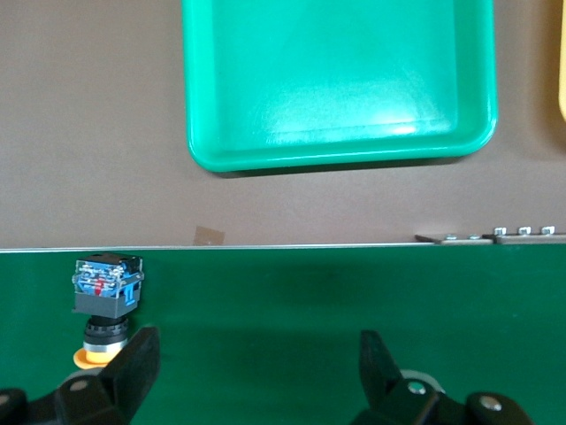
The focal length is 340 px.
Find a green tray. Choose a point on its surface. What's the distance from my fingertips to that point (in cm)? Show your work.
Where the fingertips would meet: pixel (262, 338), depth ≈ 16.4 cm
Green tray: pixel (297, 81), depth ≈ 30.9 cm
Ahead = object depth − fingertip depth = 30.9 − 16.4 = 14.5 cm
Right of the fingertips ≈ 2.2 cm
Down from the fingertips ≈ -17.9 cm
Total distance = √(ahead² + right² + down²) = √(14.5² + 2.2² + (-17.9)²) = 23.1 cm
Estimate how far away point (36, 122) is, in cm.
35.9
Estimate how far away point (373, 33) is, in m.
0.296
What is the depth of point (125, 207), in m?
0.341
